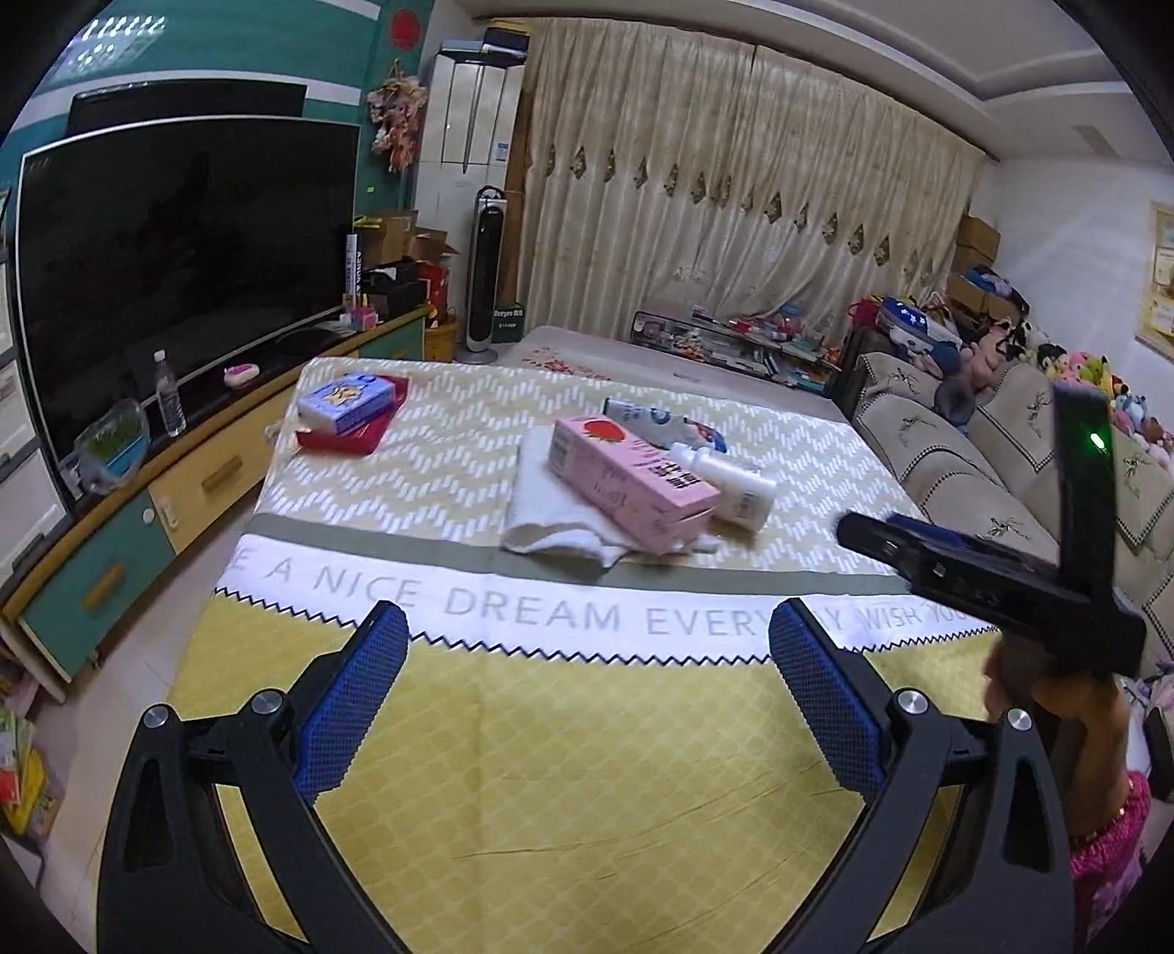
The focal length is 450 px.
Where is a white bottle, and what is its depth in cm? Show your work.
Position in the image: (723, 481)
Opposite edges: (679, 464), (770, 514)
Size in the image = √((770 - 679)² + (514 - 464)²) = 104 px
True size ≈ 7.5 cm
Distance = focal length × true size / size in the image = 450 × 7.5 / 104 = 32.5 cm
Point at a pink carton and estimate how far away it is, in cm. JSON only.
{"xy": [631, 478], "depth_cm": 28.3}
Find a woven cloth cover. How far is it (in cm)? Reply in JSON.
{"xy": [558, 742], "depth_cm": 17.9}
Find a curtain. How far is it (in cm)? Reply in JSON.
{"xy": [734, 177], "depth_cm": 217.4}
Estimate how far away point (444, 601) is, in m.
0.23
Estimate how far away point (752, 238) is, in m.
2.38
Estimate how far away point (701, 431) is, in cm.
40.5
